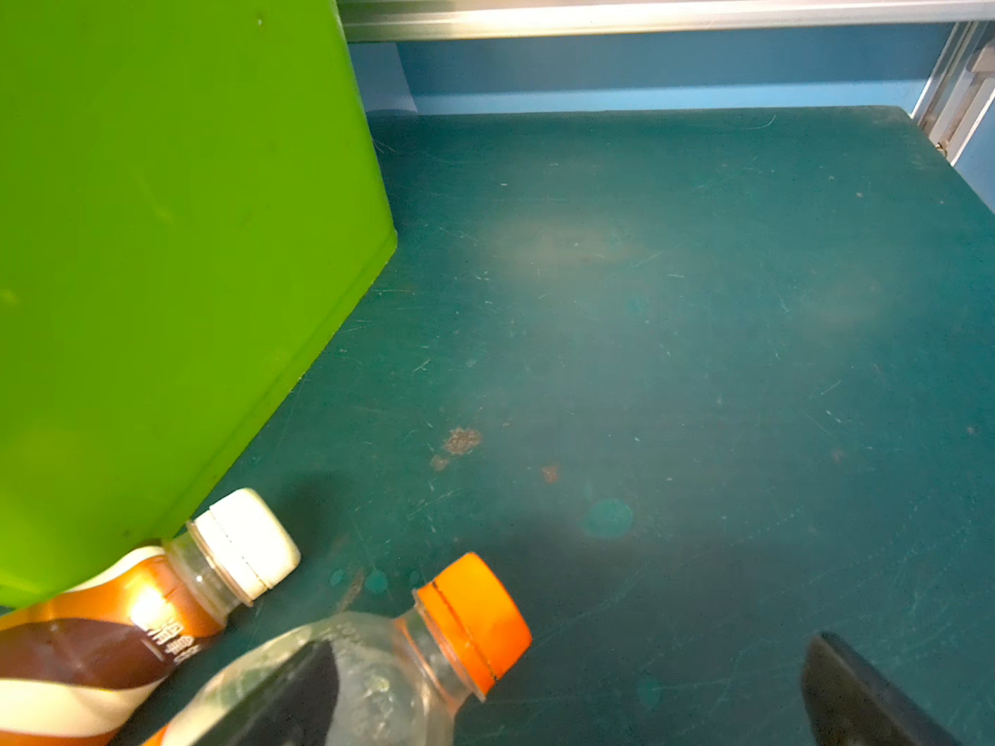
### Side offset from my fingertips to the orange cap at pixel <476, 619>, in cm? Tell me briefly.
Looks like 1.9 centimeters to the left.

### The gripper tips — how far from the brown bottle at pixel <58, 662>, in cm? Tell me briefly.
approx 13.2 centimeters

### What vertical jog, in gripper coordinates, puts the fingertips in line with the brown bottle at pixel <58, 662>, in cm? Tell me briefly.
It's 2.6 centimeters down.

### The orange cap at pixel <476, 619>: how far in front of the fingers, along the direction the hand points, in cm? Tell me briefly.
About 2.1 centimeters, forward only.

